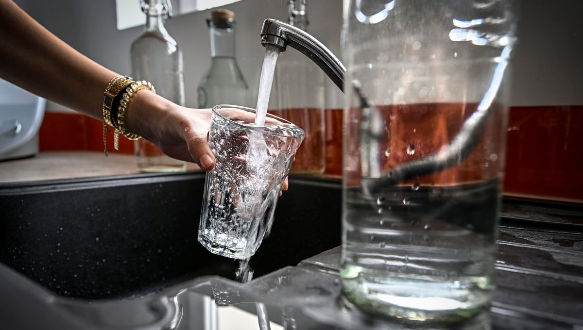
Question: depth check: the spot at (x=550, y=184) vs the textured glass tumbler at (x=244, y=178), which is farther
a: the textured glass tumbler at (x=244, y=178)
b: the spot at (x=550, y=184)
Answer: b

Question: How far into the scene is the gold bracelet at (x=111, y=105), counting from the camera?
a: 11 inches
b: 5 inches
c: 24 inches
Answer: c

Question: How far from the camera would you say the spot at (x=547, y=48) is?
a: 43 inches
b: 24 inches
Answer: b

Question: At what distance from the camera does the beaded bracelet at (x=119, y=107) appear?
a: 11 inches
b: 24 inches
c: 5 inches
d: 2 inches
Answer: b

Question: Okay, the glass bottle at (x=222, y=65) versus the spot at (x=129, y=255): which one's closer to the camera?
a: the glass bottle at (x=222, y=65)
b: the spot at (x=129, y=255)
Answer: b

Question: What's the length of the vector from the textured glass tumbler at (x=244, y=178) to the gold bracelet at (x=111, y=105)?
a: 6 inches
b: 9 inches
Answer: b

